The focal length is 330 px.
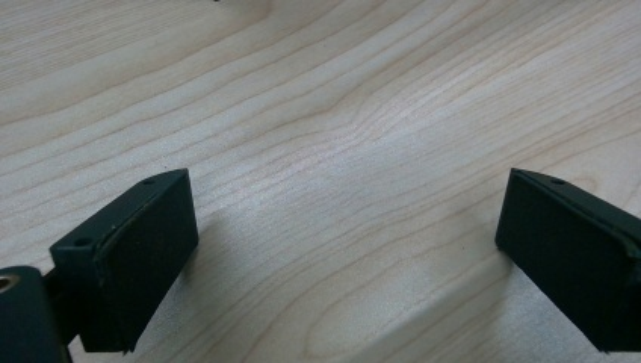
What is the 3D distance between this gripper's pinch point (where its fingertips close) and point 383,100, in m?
0.04

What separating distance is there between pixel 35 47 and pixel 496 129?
17.2 centimetres

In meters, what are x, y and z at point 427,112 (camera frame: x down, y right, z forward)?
(-0.024, 0.038, 0.115)

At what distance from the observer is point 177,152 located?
4.16 inches

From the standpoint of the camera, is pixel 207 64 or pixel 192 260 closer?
pixel 192 260

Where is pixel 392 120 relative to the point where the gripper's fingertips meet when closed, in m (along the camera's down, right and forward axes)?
(-0.028, 0.015, 0.001)

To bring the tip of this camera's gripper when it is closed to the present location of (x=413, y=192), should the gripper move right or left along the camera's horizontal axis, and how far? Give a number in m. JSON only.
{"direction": "right", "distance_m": 0.019}

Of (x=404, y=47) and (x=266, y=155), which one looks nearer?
(x=266, y=155)

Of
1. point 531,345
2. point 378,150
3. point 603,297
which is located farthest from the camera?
point 378,150

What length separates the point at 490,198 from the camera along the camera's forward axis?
0.336 feet

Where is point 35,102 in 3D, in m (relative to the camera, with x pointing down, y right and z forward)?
(-0.027, -0.098, 0.112)

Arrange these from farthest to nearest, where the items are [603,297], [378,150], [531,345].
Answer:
1. [378,150]
2. [531,345]
3. [603,297]

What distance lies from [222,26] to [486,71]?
0.339 feet

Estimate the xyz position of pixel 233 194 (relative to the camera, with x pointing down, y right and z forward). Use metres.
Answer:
(0.004, -0.026, 0.100)

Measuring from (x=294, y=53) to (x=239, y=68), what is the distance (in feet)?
0.07

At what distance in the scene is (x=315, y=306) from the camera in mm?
88

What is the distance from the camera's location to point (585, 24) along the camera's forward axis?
136mm

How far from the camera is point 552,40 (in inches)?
5.20

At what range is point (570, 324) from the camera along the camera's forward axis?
0.286 feet

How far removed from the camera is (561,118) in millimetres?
116

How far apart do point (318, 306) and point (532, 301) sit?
0.06 meters

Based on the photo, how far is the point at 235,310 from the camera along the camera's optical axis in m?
0.09

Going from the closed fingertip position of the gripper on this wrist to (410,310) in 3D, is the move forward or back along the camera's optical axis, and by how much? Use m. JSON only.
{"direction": "back", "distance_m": 0.025}

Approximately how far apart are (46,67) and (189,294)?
10.2cm

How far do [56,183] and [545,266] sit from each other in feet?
0.45

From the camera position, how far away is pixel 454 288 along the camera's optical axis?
0.09 m

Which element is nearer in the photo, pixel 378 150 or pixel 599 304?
pixel 599 304
